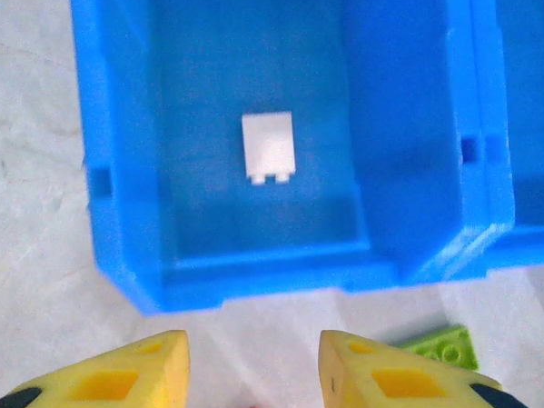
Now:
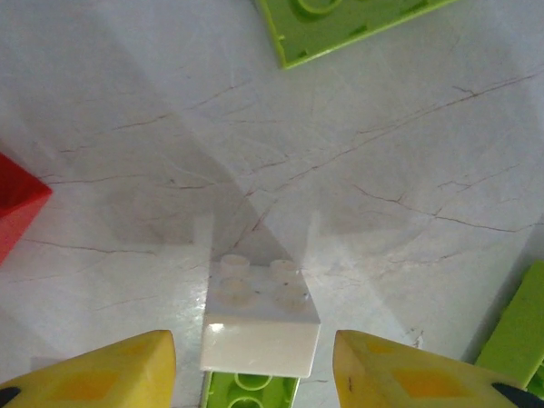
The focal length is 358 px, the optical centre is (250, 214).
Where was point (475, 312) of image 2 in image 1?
out of view
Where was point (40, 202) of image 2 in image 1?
out of view
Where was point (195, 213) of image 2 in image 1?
out of view
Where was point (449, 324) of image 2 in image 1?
out of view
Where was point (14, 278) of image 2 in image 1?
out of view
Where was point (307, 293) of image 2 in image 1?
out of view
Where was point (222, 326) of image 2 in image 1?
out of view
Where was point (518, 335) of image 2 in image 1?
out of view
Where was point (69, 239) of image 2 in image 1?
out of view
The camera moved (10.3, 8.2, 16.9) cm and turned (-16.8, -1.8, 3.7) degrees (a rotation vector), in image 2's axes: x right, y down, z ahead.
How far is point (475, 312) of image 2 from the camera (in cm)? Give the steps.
In image 1: out of view, so can't triangulate
Depth: about 13.4 cm
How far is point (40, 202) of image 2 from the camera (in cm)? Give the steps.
In image 1: out of view, so can't triangulate
Depth: about 11.0 cm
